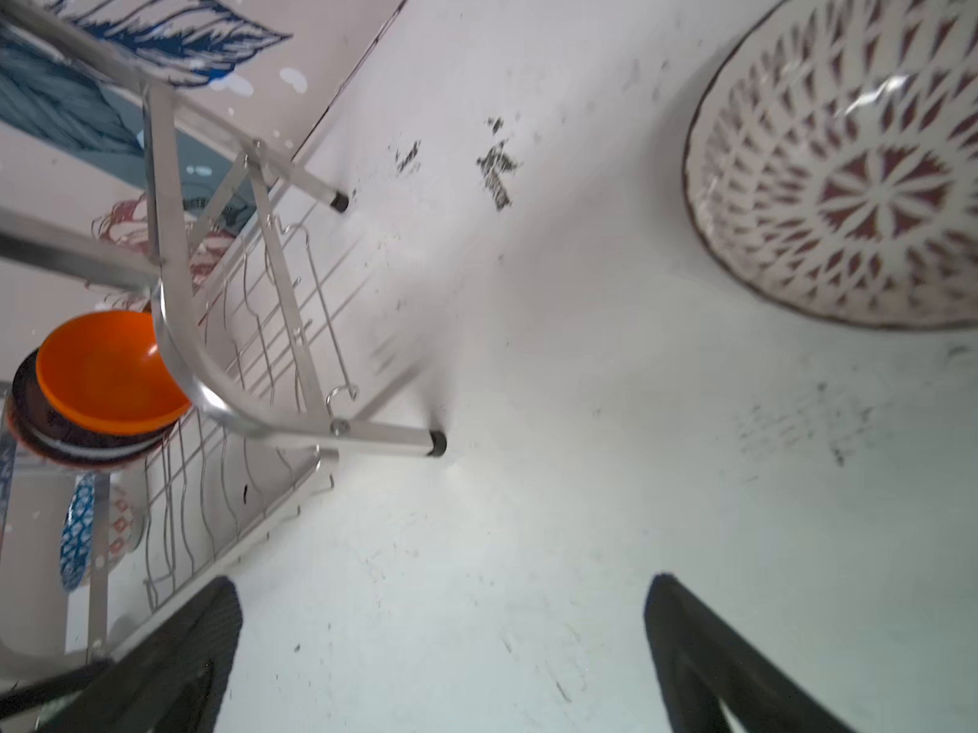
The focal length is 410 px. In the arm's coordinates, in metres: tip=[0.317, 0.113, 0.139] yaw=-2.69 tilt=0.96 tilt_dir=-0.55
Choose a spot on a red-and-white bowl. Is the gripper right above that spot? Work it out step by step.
Red-and-white bowl: at (875, 184)
Where the gripper would land: (608, 542)
Gap right in the picture ≈ 0.114 m
Gap up in the picture ≈ 0.120 m
Picture right, in the arm's axes = (cos(yaw), sin(yaw)) = (cos(-2.69), sin(-2.69)) = (-0.900, -0.436)
Picture up, in the arm's axes = (-sin(yaw), cos(yaw)) = (0.436, -0.900)
Move = gap right * picture right + gap up * picture up = 0.114 * (-0.900, -0.436) + 0.120 * (0.436, -0.900) = (-0.050, -0.158) m
Goal = tip + move = (0.317, 0.113) + (-0.050, -0.158) = (0.267, -0.045) m
Distance to move = sqrt((-0.050)^2 + (-0.158)^2) = 0.166 m
Lined up (within 0.02 m)? 0.166 >= 0.02, so no
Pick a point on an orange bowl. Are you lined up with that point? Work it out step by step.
Orange bowl: at (107, 368)
Where the gripper would land: (608, 542)
Gap right in the picture ≈ -0.366 m
Gap up in the picture ≈ 0.119 m
Picture right, in the arm's axes = (cos(yaw), sin(yaw)) = (cos(-2.69), sin(-2.69)) = (-0.900, -0.436)
Picture up, in the arm's axes = (-sin(yaw), cos(yaw)) = (0.436, -0.900)
Move = gap right * picture right + gap up * picture up = -0.366 * (-0.900, -0.436) + 0.119 * (0.436, -0.900) = (0.381, 0.052) m
Goal = tip + move = (0.317, 0.113) + (0.381, 0.052) = (0.698, 0.165) m
Distance to move = sqrt(0.381^2 + 0.052^2) = 0.385 m
Lined up (within 0.02 m)? 0.385 >= 0.02, so no
